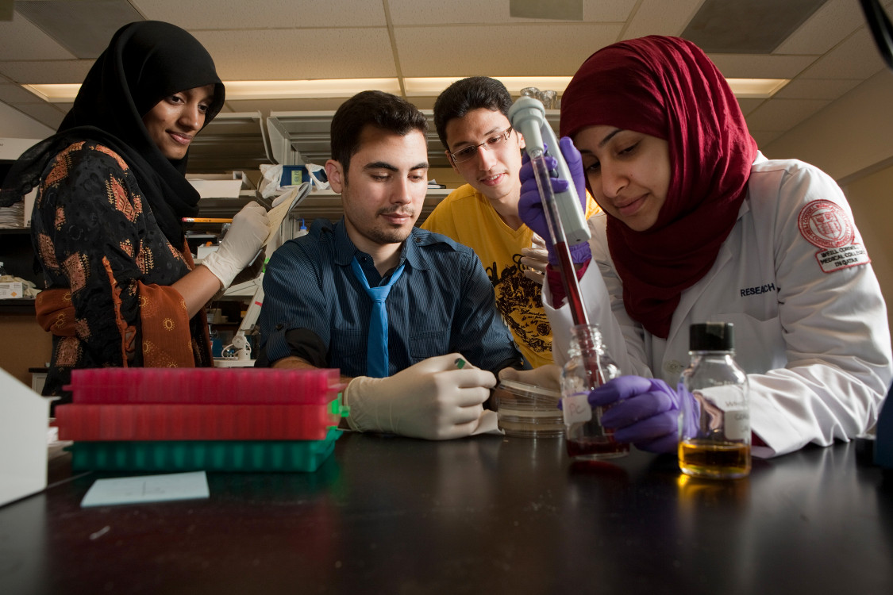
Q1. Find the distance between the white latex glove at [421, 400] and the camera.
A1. 27.2 inches

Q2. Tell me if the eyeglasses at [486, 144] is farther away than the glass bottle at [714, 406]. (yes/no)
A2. yes

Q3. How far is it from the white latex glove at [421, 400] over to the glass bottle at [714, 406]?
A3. 10.5 inches

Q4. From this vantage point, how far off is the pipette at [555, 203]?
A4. 27.8 inches

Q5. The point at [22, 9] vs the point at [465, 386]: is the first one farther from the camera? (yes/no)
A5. yes

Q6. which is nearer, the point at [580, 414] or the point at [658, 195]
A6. the point at [580, 414]

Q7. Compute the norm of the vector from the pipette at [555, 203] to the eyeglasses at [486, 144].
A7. 29.8 inches

